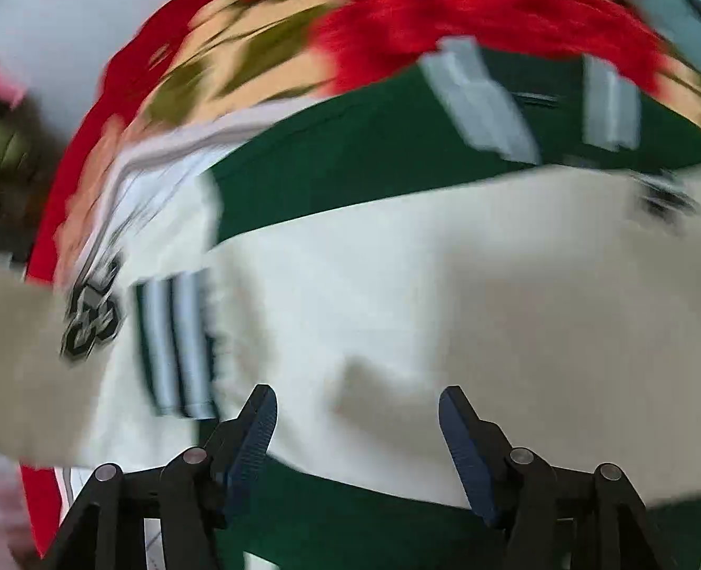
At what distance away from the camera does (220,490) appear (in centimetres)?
6.1

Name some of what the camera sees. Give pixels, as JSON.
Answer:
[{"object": "green varsity jacket", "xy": [360, 145]}, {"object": "red floral blanket", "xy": [465, 3]}]

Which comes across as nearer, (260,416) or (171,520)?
(171,520)

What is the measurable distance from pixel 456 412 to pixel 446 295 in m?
0.076

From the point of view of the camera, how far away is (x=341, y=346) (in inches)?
6.57

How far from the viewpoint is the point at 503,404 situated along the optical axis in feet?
0.436

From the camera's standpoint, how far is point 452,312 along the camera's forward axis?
154 millimetres

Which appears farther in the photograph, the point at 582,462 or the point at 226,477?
the point at 582,462

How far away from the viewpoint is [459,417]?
89mm

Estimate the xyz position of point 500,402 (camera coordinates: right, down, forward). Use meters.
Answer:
(0.071, 0.054, 0.134)

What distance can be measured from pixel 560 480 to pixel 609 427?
0.093m

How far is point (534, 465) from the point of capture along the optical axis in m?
0.062

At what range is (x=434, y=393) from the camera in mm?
145

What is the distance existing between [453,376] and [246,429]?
0.100 m

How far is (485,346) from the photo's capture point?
5.68 inches

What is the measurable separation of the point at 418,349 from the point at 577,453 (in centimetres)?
9.9

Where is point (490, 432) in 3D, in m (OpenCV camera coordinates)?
(0.040, 0.042, 0.080)

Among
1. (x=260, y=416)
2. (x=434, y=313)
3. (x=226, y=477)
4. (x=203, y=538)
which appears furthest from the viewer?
(x=434, y=313)
